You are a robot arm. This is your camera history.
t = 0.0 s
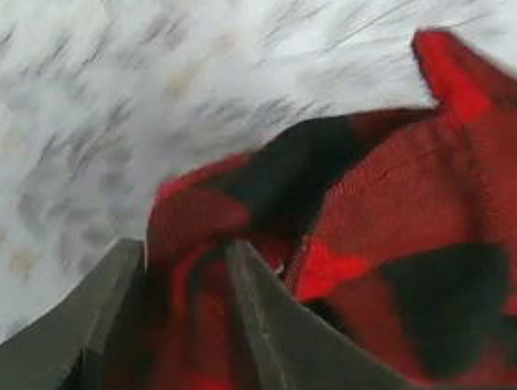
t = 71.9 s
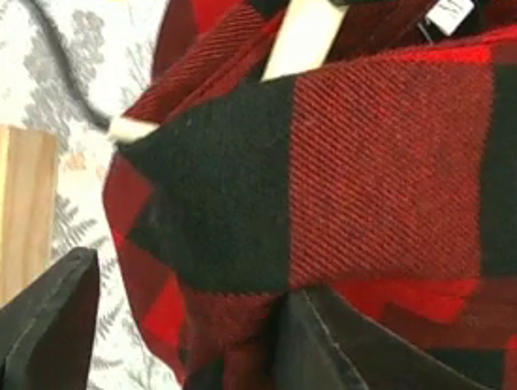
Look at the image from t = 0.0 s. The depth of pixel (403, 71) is 45.3 cm.
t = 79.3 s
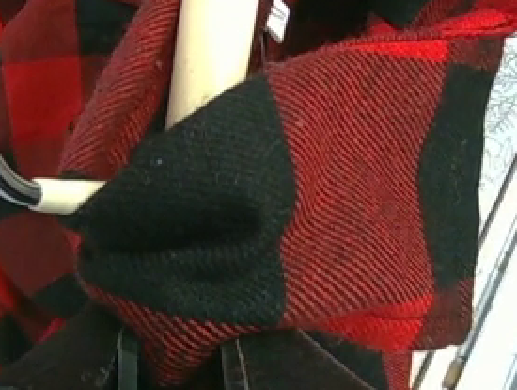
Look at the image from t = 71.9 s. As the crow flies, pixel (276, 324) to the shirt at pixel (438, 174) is 3.9 cm.
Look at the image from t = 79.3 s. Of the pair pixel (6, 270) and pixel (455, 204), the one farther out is pixel (6, 270).
